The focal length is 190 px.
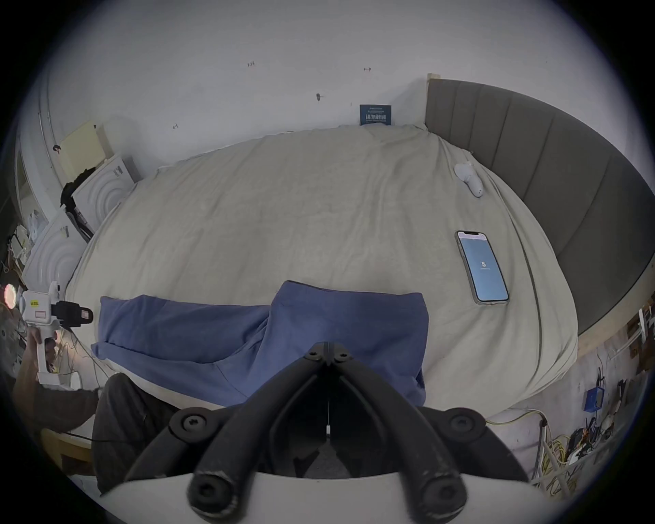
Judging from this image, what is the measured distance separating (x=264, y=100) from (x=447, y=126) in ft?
3.07

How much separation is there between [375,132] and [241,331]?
0.87 metres

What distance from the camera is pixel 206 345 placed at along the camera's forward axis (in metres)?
0.21

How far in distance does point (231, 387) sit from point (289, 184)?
437 mm

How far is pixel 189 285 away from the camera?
293 millimetres

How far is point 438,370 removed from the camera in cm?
18.2

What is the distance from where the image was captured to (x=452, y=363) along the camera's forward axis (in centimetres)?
18.3

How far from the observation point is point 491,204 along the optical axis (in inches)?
13.10

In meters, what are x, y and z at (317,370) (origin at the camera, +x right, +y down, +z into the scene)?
(-0.004, 0.048, 0.078)

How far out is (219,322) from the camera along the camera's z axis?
233 millimetres

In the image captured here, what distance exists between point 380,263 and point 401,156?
40.7cm

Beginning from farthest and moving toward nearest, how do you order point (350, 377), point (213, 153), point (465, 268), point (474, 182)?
point (213, 153), point (474, 182), point (465, 268), point (350, 377)

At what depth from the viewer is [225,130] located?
90.1 centimetres

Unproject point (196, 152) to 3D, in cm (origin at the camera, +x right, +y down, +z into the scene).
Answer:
(-89.0, -74.7, 98.2)

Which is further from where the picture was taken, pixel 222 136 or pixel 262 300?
pixel 222 136

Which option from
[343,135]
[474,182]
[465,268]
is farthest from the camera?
[343,135]

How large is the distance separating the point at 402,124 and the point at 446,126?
0.39 m

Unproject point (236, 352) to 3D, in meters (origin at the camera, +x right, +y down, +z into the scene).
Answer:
(-0.113, 0.113, 0.209)

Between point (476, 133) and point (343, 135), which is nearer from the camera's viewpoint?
point (476, 133)

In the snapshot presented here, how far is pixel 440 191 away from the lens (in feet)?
1.24

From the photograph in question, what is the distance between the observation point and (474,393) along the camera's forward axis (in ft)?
0.50

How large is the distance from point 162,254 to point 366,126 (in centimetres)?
100.5

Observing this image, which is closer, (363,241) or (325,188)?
(363,241)
